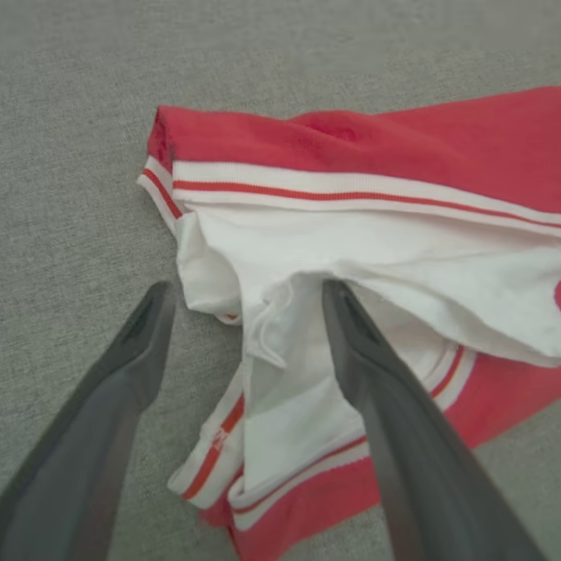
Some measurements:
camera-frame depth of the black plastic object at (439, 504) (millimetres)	56
